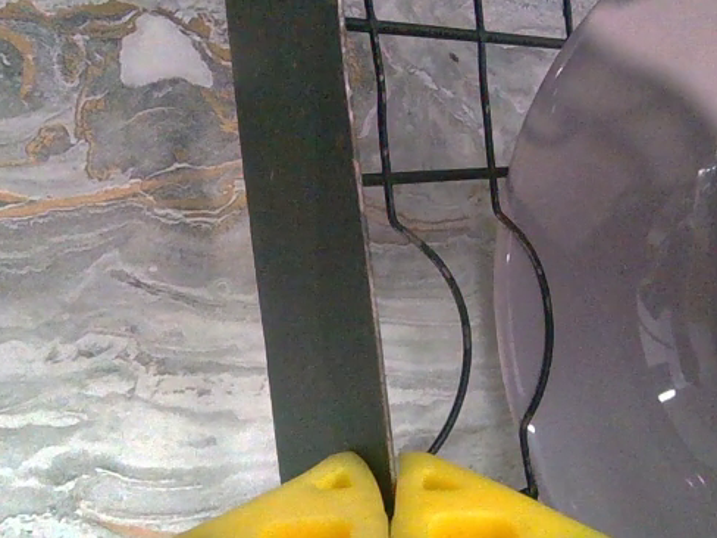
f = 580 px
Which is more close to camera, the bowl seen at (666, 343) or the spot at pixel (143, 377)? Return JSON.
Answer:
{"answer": "spot at pixel (143, 377)"}
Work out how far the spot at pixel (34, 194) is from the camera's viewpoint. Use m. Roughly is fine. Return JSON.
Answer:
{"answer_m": 0.13}
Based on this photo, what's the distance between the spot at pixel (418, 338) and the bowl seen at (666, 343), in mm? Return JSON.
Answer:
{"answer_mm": 77}
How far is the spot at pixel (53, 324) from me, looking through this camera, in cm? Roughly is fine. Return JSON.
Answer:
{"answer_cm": 13}
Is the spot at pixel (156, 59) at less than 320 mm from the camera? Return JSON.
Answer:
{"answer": true}
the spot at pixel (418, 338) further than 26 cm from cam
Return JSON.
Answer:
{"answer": false}
